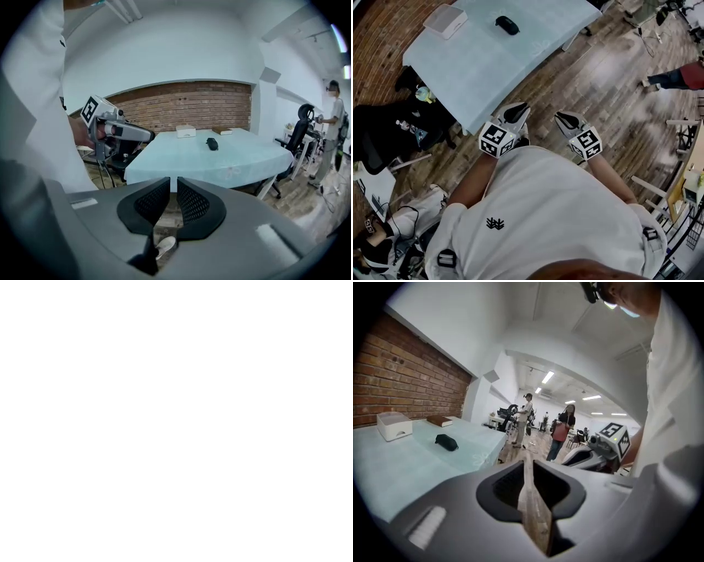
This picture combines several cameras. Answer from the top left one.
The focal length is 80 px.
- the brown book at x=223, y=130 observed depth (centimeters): 84.5
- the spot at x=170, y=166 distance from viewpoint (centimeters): 43.7
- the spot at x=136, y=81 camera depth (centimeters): 92.6
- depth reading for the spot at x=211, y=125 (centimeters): 115.2
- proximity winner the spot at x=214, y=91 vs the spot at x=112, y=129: spot at x=112, y=129
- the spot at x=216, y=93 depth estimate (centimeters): 99.4
